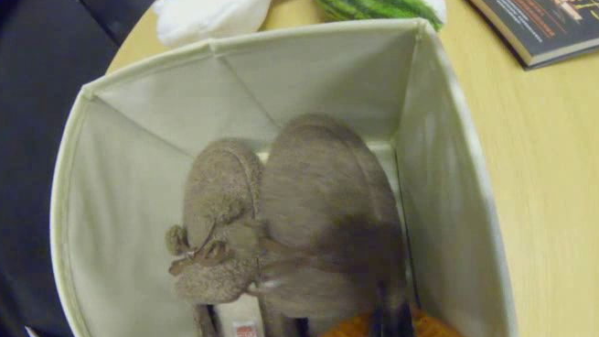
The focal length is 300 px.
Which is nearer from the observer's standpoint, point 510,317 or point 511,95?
point 510,317

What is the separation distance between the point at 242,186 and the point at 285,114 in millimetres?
61

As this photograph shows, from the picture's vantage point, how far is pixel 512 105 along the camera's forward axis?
0.818 ft

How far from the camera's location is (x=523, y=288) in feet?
0.608

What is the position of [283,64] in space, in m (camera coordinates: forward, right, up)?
(0.135, -0.011, 0.056)

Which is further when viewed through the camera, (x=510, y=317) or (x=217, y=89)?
(x=217, y=89)

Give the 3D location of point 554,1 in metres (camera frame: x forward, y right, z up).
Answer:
(0.214, 0.296, 0.272)

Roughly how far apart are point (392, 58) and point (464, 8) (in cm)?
32.4

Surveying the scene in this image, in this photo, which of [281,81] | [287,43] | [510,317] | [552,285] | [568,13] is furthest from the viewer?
[568,13]

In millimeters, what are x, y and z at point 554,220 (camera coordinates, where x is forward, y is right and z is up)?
(197, 235, -56)

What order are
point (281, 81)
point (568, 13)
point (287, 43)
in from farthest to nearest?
point (568, 13)
point (281, 81)
point (287, 43)

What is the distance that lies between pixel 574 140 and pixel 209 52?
1.159 feet

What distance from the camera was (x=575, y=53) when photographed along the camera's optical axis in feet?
0.730

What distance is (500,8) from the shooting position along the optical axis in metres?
0.252

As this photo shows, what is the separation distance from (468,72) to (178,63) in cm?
29.3

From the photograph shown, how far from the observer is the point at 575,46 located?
204 millimetres

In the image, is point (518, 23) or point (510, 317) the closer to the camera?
point (510, 317)

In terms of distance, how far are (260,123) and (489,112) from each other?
0.226 m

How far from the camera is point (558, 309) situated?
6.49 inches

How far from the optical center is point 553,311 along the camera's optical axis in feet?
0.544

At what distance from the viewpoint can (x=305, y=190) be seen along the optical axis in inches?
6.65

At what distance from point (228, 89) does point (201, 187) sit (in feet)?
0.290

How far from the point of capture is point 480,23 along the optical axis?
29.7 centimetres
